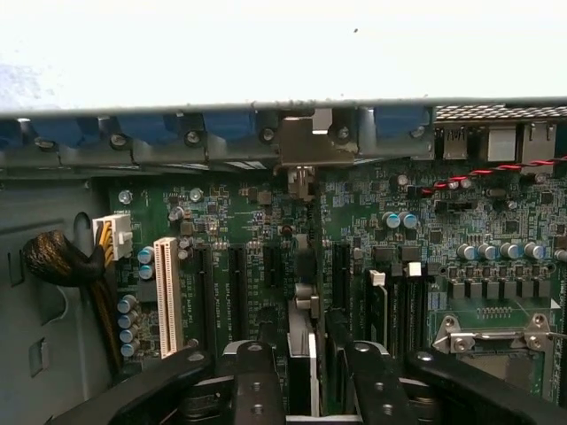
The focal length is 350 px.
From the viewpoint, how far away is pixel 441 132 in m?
0.189

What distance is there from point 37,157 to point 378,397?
0.352 feet

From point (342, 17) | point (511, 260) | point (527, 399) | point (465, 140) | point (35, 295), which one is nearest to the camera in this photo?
point (342, 17)

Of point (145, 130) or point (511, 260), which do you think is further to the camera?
point (511, 260)

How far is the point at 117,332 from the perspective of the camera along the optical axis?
0.675ft

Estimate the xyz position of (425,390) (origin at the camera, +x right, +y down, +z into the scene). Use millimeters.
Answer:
(39, 47, 94)

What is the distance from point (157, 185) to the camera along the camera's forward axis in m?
0.204

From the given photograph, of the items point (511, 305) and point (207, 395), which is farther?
point (511, 305)

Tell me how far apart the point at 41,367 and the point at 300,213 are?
147mm

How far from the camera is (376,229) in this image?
20.8cm

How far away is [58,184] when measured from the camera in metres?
0.169

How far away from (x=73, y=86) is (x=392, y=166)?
0.586 ft

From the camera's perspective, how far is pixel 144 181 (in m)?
0.204

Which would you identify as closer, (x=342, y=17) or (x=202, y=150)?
(x=342, y=17)

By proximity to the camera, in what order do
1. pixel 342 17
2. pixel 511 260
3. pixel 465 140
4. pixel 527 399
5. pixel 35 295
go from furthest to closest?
pixel 511 260 → pixel 465 140 → pixel 35 295 → pixel 527 399 → pixel 342 17

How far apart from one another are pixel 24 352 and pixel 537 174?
0.269 meters

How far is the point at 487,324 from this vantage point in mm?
214

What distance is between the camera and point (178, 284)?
0.206 meters

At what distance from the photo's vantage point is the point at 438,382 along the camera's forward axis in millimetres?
91

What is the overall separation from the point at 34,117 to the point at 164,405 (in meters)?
0.071

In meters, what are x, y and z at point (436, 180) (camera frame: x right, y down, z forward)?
(0.090, -0.021, 0.203)

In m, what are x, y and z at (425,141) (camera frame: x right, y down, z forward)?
(0.040, -0.021, 0.096)

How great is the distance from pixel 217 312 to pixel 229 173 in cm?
8.4
